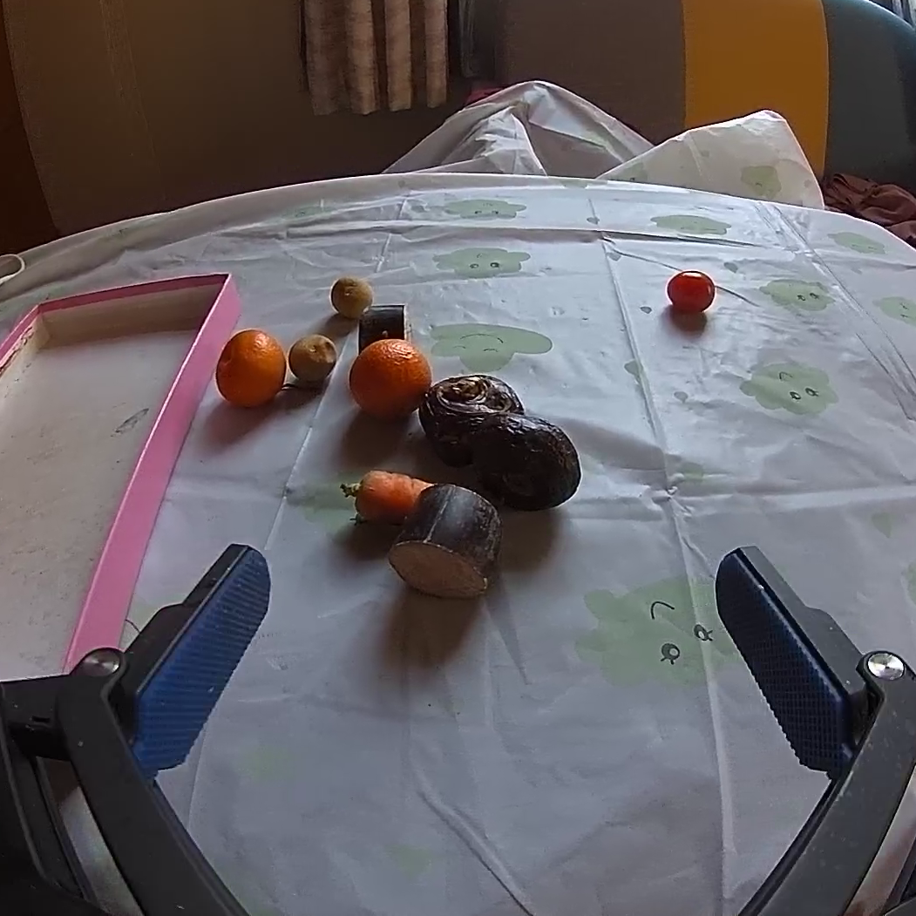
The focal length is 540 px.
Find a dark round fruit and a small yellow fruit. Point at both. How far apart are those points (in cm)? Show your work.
Dark round fruit: pixel (454, 406), depth: about 23.2 cm
Small yellow fruit: pixel (348, 288), depth: about 31.8 cm
Difference in the image plane: about 10.0 cm
Depth difference = 31.8 - 23.2 = 8.6 cm
Straight-line distance = sqrt(difference in the image plane^2 + depth difference^2) = sqrt(10.0^2 + 8.6^2) = 13.2 cm
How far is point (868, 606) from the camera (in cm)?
16.7
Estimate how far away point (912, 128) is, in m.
0.93
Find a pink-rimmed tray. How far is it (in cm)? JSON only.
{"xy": [67, 434], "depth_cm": 24.2}
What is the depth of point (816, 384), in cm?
27.4
